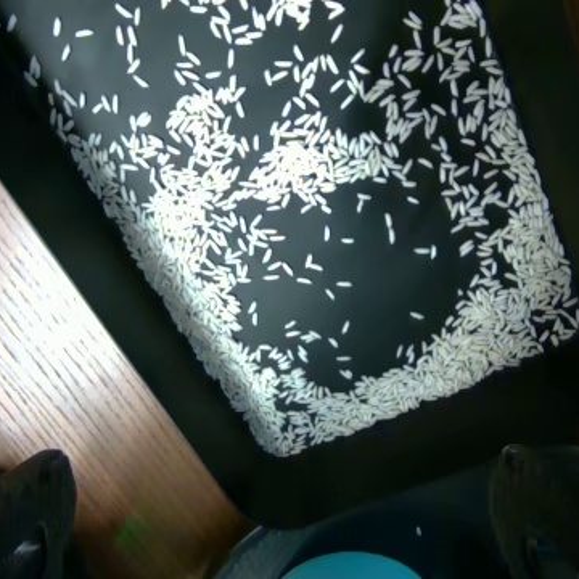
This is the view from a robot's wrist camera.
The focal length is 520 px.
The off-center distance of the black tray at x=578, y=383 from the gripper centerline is one hundred twenty-eight millimetres to the right.
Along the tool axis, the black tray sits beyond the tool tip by one hundred sixteen millimetres.
